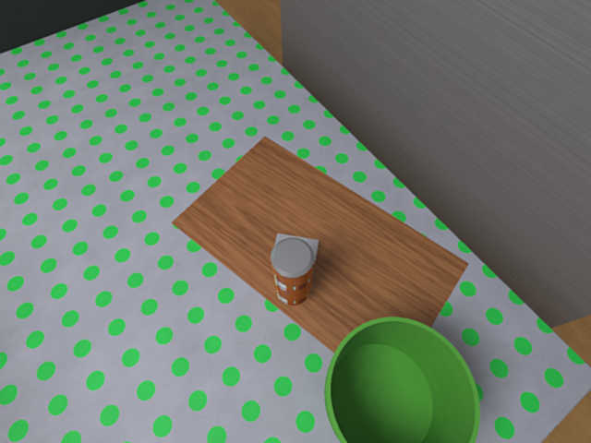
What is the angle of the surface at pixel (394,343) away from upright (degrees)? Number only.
6
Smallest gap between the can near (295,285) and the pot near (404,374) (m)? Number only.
0.084
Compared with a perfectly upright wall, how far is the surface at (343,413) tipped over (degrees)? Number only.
90
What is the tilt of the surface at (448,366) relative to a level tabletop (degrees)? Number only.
87
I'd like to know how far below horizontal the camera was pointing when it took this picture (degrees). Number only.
62
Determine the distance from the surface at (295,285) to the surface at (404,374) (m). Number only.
0.199
